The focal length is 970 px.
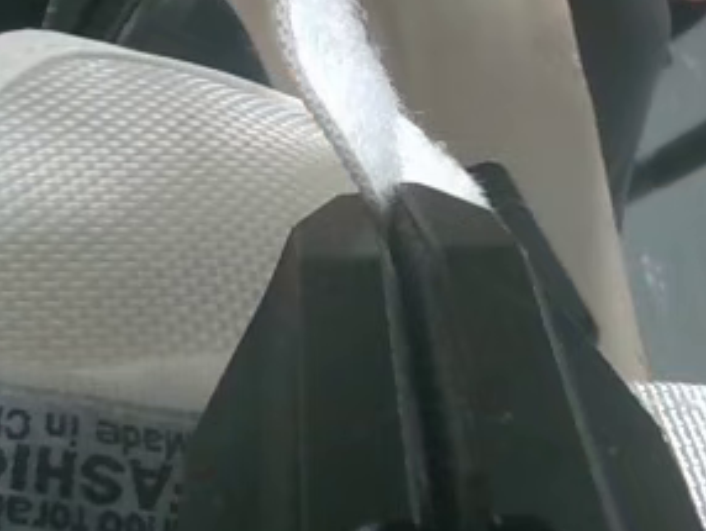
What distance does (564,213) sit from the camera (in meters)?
0.25

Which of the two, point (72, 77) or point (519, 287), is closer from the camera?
point (519, 287)

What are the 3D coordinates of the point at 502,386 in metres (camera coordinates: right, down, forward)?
(0.010, 0.008, 0.065)

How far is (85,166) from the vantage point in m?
0.10

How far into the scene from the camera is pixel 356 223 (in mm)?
83

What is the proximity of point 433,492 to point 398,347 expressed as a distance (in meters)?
0.01

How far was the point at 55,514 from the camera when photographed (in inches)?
3.21

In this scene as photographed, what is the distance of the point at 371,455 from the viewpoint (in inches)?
2.42

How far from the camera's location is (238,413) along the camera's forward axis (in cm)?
6.5

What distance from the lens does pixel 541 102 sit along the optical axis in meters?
0.27

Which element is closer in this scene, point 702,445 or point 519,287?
point 519,287

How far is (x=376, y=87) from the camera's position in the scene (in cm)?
9.7

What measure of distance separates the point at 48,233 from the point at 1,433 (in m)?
0.02

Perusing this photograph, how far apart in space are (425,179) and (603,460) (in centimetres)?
4.1

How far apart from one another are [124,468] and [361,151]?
0.114 feet

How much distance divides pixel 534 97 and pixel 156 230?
0.19 m

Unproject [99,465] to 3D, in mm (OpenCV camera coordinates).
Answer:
(-22, 17, 84)

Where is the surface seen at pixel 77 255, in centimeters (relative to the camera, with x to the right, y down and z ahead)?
(-2.8, -0.1, 10.0)

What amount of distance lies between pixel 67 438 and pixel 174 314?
0.070ft

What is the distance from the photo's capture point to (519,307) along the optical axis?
0.230 ft
